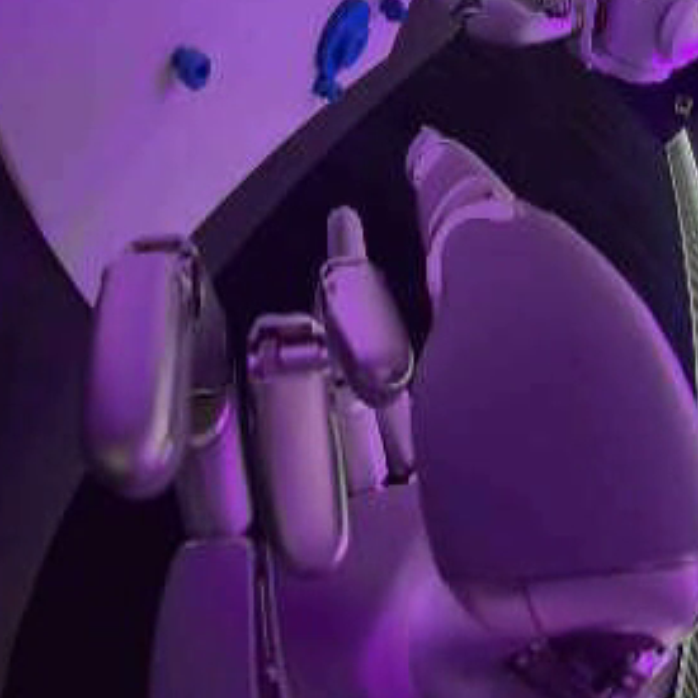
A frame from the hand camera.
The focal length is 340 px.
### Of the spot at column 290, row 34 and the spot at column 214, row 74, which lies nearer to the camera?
For the spot at column 290, row 34 versus the spot at column 214, row 74, closer to the camera is the spot at column 214, row 74.

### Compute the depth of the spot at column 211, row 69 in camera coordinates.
The depth of the spot at column 211, row 69 is 0.151 m.

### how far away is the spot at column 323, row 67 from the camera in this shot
Relative to the camera, the spot at column 323, row 67 sits at a depth of 0.247 m.

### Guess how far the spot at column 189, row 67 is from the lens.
The camera is separated from the spot at column 189, row 67 by 0.119 m.

